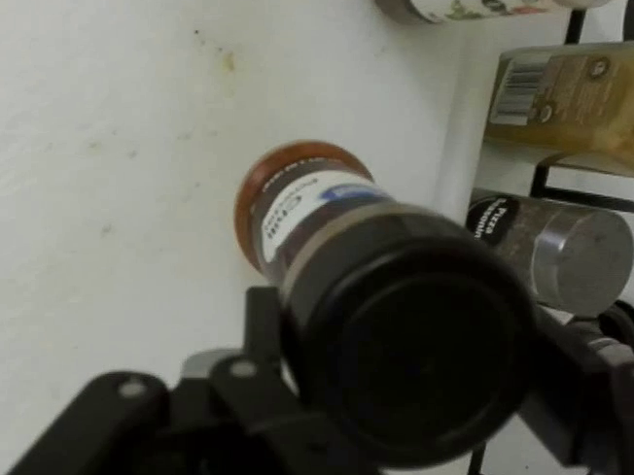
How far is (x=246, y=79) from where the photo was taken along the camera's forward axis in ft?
0.86

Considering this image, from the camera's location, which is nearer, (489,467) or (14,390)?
(14,390)

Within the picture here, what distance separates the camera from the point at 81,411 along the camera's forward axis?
0.11 m

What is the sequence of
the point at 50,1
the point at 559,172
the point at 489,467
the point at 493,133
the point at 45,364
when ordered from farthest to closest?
the point at 489,467, the point at 559,172, the point at 493,133, the point at 45,364, the point at 50,1

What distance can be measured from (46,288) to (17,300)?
0.034 ft

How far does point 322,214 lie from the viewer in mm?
167

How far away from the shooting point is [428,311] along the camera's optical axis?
13.5cm

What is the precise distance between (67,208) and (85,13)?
2.55 inches

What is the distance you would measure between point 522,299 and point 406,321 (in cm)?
2.6

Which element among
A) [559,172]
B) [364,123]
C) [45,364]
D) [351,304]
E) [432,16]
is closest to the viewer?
[351,304]

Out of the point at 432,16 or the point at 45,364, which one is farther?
the point at 432,16

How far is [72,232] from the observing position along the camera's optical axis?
0.789 feet

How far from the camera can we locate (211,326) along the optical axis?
0.897 feet

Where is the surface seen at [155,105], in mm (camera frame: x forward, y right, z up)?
(247, -57, 46)

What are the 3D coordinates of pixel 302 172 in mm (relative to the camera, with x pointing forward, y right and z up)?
(206, -4, 19)

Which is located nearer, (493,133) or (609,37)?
(493,133)

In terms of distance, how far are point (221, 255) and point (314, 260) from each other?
0.13m

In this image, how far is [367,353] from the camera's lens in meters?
0.14

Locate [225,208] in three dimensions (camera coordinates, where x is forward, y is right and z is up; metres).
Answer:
(0.267, -0.035, 0.011)

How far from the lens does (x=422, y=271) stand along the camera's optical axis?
134 mm

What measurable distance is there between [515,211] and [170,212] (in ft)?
0.50

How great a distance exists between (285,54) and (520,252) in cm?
12.9

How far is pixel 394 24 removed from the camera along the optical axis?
0.29m
